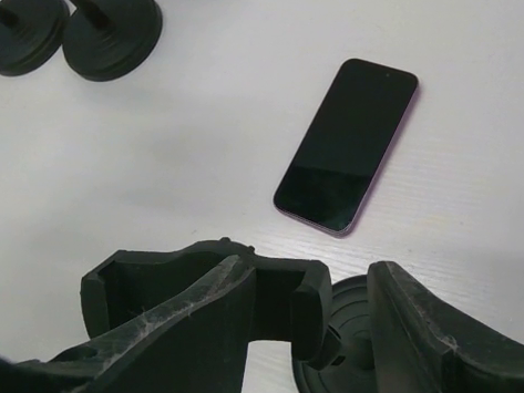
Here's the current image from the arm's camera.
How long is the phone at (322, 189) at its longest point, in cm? Approximately 14.6 cm.
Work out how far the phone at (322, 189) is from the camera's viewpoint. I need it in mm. Approximately 379 mm.
